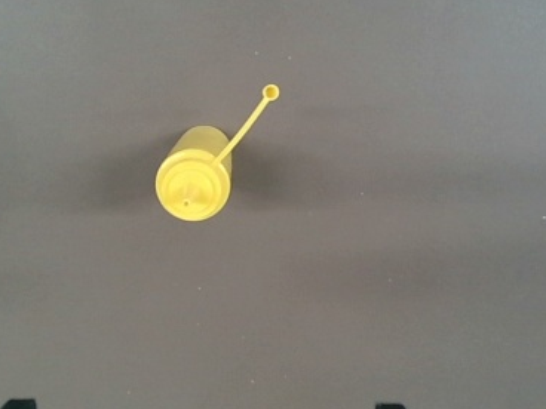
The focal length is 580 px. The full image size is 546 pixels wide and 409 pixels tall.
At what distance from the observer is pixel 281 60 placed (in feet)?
1.599

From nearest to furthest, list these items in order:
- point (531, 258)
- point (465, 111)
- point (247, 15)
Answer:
1. point (247, 15)
2. point (465, 111)
3. point (531, 258)

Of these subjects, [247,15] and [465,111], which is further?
[465,111]

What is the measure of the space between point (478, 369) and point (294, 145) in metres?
0.291

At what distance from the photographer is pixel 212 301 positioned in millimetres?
536

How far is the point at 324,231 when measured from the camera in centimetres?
52.6

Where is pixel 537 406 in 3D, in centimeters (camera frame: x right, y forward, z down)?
(26.8, 58.9, 20.5)

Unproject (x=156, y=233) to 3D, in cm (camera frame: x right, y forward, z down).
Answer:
(-10.6, 51.7, 2.6)

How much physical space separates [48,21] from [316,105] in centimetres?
23.6

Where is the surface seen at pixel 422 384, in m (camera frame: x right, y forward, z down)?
(0.147, 0.573, 0.178)

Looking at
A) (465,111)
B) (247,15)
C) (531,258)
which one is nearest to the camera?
(247,15)

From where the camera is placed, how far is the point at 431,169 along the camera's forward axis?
0.519m

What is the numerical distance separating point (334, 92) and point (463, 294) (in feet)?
0.749

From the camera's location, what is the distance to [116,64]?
47.9cm

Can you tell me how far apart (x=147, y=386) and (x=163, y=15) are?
0.345 meters

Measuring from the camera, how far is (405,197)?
52.3 cm

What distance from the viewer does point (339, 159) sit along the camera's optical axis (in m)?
0.511

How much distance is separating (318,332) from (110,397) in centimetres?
21.3

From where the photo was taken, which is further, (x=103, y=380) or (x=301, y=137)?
(x=103, y=380)

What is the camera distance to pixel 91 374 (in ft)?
1.794

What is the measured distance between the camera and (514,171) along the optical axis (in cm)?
52.5

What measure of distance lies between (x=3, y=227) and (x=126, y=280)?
0.394 ft

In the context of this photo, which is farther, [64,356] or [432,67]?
[64,356]
